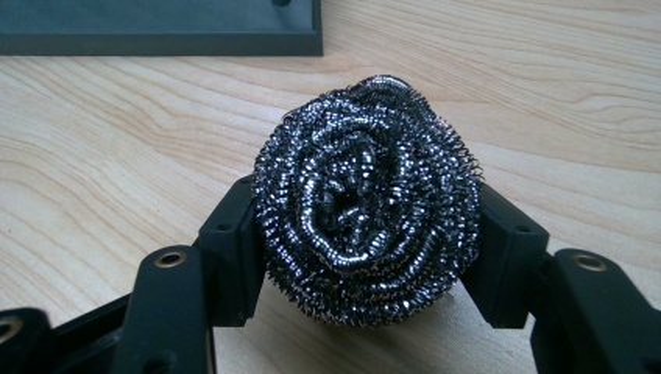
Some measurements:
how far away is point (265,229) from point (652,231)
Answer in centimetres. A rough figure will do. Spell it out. thirteen centimetres
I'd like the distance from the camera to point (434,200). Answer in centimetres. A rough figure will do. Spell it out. seven centimetres
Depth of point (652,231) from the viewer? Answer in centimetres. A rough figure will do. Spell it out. twelve centimetres
